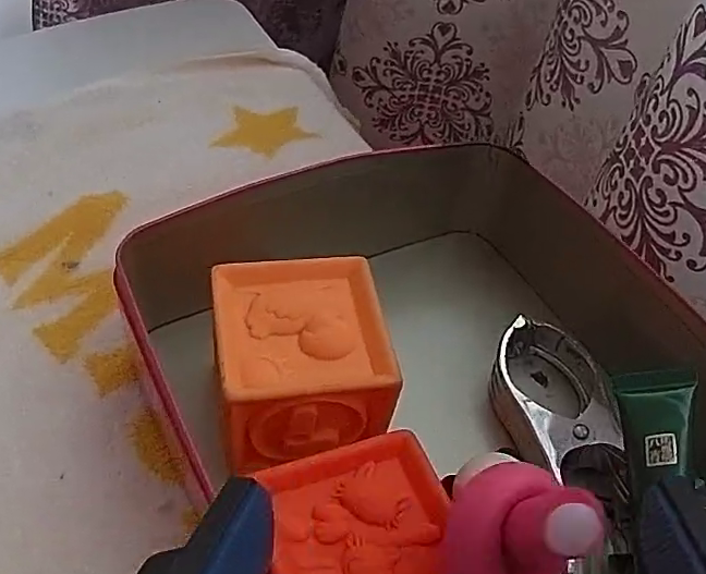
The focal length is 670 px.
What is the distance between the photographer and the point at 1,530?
203 mm

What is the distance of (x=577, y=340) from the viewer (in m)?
0.288

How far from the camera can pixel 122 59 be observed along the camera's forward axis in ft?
1.375

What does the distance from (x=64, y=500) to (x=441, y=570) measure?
0.138m

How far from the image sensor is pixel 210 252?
25.1 cm

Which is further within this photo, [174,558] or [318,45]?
[318,45]

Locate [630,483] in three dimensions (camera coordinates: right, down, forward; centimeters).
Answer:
(8.7, 6.3, 19.5)

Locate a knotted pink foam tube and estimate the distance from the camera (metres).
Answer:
(511, 564), 0.143 metres

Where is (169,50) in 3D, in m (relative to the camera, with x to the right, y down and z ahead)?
(-0.131, -0.162, 0.434)

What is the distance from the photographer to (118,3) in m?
0.504

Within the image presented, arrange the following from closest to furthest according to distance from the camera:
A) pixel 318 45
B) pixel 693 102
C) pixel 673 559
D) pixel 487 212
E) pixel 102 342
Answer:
pixel 673 559, pixel 693 102, pixel 102 342, pixel 487 212, pixel 318 45

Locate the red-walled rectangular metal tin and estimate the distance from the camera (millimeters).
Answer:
(337,181), 263 millimeters

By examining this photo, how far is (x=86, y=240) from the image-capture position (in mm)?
299

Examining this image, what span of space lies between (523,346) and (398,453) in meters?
0.095

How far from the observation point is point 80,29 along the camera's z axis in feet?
1.485

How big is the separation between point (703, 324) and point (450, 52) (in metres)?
0.375

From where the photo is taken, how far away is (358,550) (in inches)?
6.41

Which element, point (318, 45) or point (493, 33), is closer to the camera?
point (493, 33)

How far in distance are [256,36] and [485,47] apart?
7.29 inches
